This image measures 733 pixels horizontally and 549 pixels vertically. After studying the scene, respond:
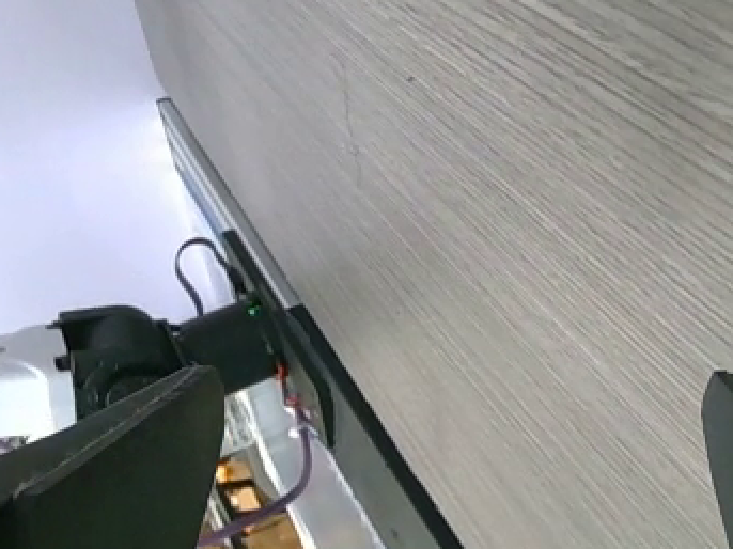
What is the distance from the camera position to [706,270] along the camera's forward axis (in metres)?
0.155

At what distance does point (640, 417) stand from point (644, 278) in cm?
4.2

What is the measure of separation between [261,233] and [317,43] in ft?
0.902

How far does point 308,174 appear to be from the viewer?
0.411m

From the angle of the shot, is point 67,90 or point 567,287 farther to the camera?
point 67,90

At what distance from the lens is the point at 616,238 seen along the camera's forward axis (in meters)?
0.181

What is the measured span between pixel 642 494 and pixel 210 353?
1.397 feet

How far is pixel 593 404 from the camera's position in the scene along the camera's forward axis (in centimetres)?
21.9

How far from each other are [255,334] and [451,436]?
28.7cm

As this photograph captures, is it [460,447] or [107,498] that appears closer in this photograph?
[107,498]

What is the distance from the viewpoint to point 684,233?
0.157 m

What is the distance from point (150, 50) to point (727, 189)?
2.293 feet

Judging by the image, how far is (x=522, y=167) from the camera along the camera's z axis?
210 mm

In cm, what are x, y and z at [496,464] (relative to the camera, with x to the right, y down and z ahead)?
(4.9, 7.1, 31.0)

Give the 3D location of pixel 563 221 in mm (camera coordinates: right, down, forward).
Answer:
(48, -13, 199)

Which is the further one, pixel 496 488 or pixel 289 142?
pixel 289 142

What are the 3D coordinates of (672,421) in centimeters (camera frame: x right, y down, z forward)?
(7.0, 3.4, 18.5)

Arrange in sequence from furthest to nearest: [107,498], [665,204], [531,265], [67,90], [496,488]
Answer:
1. [67,90]
2. [496,488]
3. [531,265]
4. [665,204]
5. [107,498]

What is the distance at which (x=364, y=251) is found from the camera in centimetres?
36.8

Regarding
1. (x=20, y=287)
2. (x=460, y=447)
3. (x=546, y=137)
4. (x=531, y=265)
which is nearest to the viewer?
(x=546, y=137)

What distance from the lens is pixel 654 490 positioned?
0.204 metres

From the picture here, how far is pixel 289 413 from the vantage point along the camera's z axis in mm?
732

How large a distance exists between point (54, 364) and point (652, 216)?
1.559 feet
